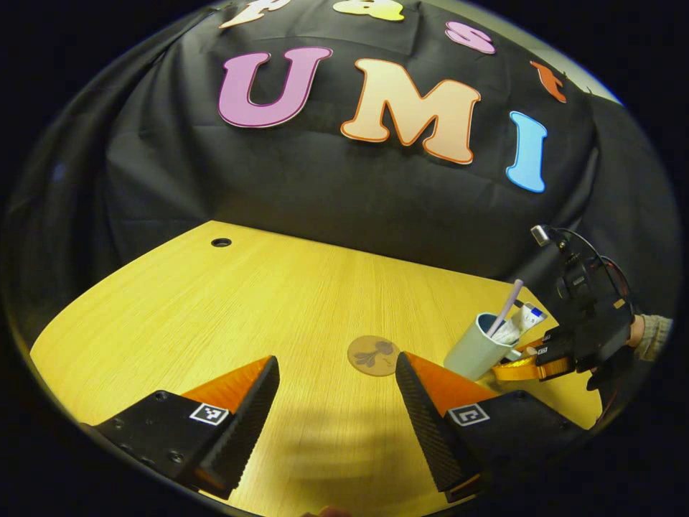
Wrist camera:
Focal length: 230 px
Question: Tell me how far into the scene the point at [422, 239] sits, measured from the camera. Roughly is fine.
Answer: About 60 cm.

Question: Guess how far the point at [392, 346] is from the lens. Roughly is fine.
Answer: About 32 cm.

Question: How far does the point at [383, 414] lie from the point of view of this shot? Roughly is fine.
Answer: About 20 cm.

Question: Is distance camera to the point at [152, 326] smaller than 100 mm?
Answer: No.

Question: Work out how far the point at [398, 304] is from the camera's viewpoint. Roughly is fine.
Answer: About 43 cm.

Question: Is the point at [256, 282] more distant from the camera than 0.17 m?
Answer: Yes.

